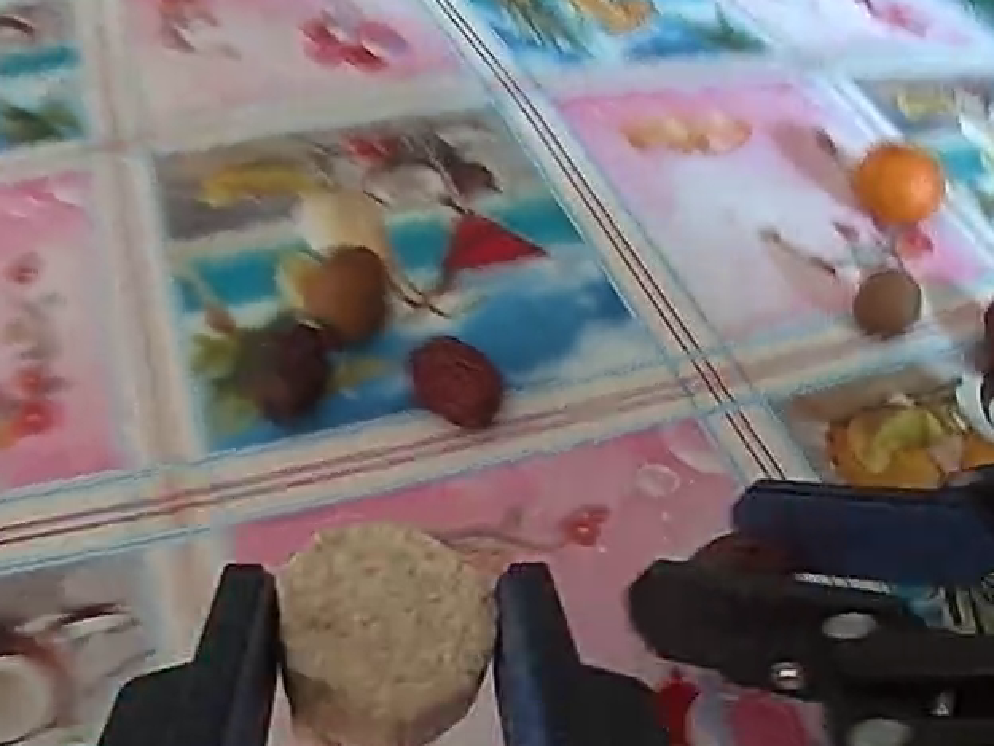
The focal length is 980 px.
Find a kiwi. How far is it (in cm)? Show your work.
Pixel: (346, 290)
Edge pixels: (343, 247), (343, 345)
Apparent size = 345 - 247 = 98 px
Physical size: about 2.5 cm
Depth = focal length * physical size / apparent size = 980 * 2.5 / 98 = 25.0 cm
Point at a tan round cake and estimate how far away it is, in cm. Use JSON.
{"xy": [386, 636], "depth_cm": 10.9}
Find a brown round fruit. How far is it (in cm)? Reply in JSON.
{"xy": [888, 302], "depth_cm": 25.9}
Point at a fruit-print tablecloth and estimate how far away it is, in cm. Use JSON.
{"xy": [8, 322], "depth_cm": 26.5}
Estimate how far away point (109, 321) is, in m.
0.266
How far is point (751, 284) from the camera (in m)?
0.284
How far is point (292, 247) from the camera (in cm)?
28.9
